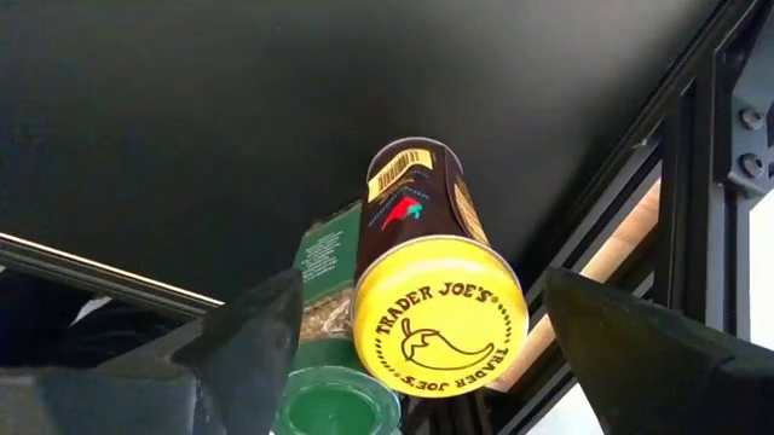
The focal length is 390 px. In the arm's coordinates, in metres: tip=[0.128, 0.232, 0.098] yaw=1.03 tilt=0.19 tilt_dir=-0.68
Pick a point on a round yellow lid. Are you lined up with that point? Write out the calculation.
Round yellow lid: at (429, 296)
Going straight down, the gripper lands at: (430, 286)
Offset right in the picture ≈ 0.000 m
Offset up in the picture ≈ 0.004 m
Picture right, in the arm's axes = (cos(yaw), sin(yaw)) = (cos(1.03), sin(1.03)) = (0.515, 0.857)
Picture up, in the arm's axes = (-sin(yaw), cos(yaw)) = (-0.857, 0.515)
Move = offset right · picture right + offset up · picture up = 0.000 · (0.515, 0.857) + 0.004 · (-0.857, 0.515) = (-0.003, 0.002) m
New position = tip + move = (0.128, 0.232) + (-0.003, 0.002) = (0.125, 0.234) m
Length of the move = √((-0.003)² + 0.002²) = 0.004 m
Lined up (within 0.02 m)? 0.004 < 0.02, so yes
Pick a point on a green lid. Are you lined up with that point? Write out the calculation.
Green lid: at (340, 405)
Going straight down, the gripper lands at: (430, 286)
Offset right in the picture ≈ -0.027 m
Offset up in the picture ≈ -0.045 m
Picture right, in the arm's axes = (cos(yaw), sin(yaw)) = (cos(1.03), sin(1.03)) = (0.515, 0.857)
Picture up, in the arm's axes = (-sin(yaw), cos(yaw)) = (-0.857, 0.515)
Move = offset right · picture right + offset up · picture up = -0.027 · (0.515, 0.857) + (-0.045) · (-0.857, 0.515) = (0.025, -0.046) m
New position = tip + move = (0.128, 0.232) + (0.025, -0.046) = (0.153, 0.186) m
Length of the move = √(0.025² + (-0.046)²) = 0.052 m
Lined up (within 0.02 m)? 0.052 ≥ 0.02, so no
